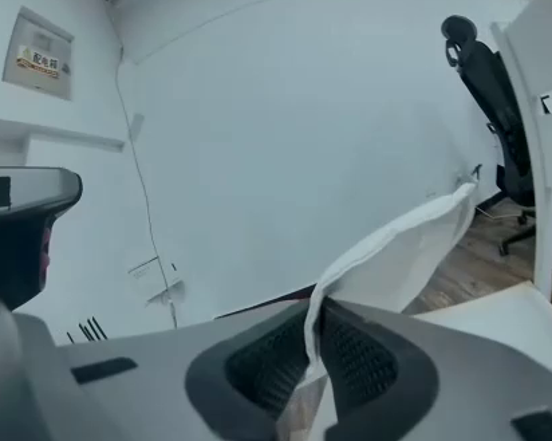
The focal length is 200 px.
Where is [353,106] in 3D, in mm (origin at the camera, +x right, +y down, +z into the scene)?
(439, -682, 1038)

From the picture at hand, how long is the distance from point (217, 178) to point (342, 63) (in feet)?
3.442

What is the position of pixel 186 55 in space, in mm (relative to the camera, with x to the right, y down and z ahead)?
(-650, -1076, 1108)

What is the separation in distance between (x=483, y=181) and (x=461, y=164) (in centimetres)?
25.0

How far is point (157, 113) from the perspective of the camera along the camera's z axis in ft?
3.943

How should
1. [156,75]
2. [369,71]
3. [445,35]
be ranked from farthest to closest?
[156,75]
[369,71]
[445,35]

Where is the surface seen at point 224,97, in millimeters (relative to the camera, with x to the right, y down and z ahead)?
(-340, -742, 1130)

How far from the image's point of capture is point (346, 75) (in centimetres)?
100.8

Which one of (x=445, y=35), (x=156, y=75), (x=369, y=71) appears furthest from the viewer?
(x=156, y=75)

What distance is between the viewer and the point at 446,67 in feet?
2.863

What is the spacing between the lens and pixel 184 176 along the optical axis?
1.247 meters

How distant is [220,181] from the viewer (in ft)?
4.005

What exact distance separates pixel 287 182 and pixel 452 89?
4.390ft

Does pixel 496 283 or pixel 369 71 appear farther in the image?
pixel 369 71

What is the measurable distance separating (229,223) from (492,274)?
56.22 inches

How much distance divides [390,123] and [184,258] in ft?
5.161

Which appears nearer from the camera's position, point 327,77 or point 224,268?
point 327,77

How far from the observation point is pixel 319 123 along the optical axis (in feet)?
3.563

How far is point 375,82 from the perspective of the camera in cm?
98.8

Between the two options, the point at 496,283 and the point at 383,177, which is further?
the point at 383,177

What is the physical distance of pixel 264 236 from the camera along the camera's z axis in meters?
1.241

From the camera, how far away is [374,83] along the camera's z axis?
991 mm

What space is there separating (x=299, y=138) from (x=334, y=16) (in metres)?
0.912
